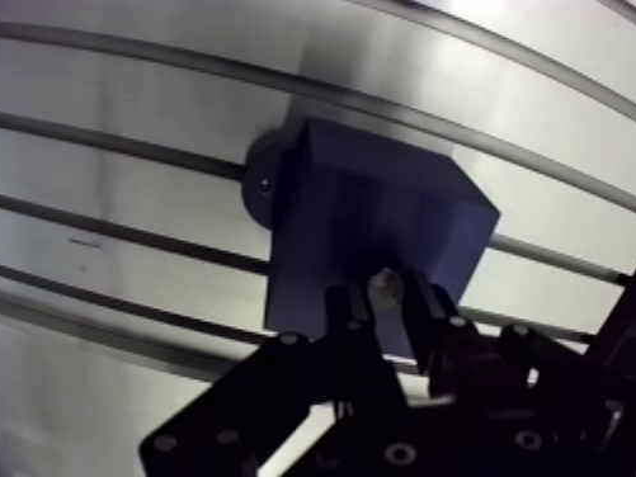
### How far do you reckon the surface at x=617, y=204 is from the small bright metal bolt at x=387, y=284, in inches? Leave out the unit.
7.0

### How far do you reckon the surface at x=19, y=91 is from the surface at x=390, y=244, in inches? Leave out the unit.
7.9

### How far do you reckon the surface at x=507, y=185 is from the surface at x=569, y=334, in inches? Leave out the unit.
5.1

